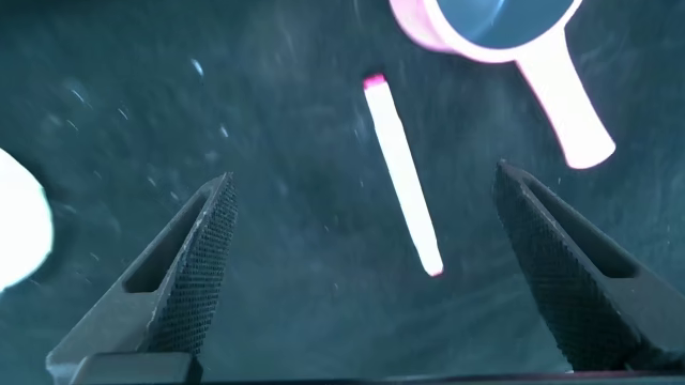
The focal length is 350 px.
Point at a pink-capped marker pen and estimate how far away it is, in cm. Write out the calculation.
Position in the image: (401, 170)
Edges: (392, 179), (416, 172)
Apparent size = sqrt((416 - 392)^2 + (179 - 172)^2) = 25 px
True size: about 1.7 cm
Depth = focal length * true size / apparent size = 350 * 1.7 / 25 = 23.8 cm
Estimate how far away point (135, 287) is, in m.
0.07
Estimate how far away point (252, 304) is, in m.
0.24
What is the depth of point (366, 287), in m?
0.26
